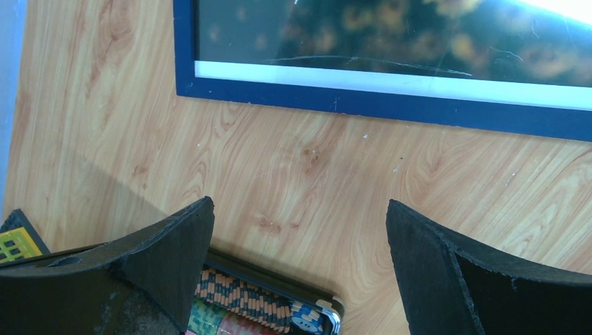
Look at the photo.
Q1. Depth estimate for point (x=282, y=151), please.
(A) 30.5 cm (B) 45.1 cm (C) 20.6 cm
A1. A

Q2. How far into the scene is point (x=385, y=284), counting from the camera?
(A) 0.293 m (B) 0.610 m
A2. A

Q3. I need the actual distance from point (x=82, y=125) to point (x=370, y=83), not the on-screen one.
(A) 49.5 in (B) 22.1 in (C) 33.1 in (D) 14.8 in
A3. D

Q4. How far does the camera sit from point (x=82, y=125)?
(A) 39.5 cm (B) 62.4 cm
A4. A

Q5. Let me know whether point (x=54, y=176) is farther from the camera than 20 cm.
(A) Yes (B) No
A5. A

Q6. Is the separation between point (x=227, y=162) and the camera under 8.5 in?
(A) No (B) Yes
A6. A

